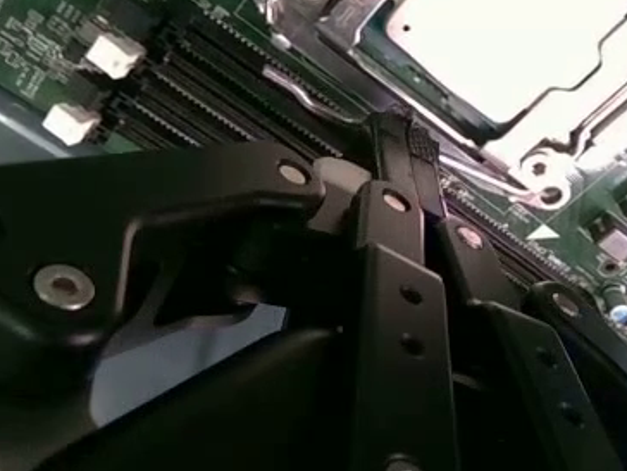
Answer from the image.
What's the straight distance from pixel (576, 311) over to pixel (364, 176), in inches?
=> About 1.8 in apart.
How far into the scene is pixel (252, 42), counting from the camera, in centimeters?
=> Approximately 15.3 cm.
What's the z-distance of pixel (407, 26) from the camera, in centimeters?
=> Around 14.1 cm.
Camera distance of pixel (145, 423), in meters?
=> 0.070 m.
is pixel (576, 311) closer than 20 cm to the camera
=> Yes
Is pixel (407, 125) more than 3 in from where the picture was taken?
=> Yes
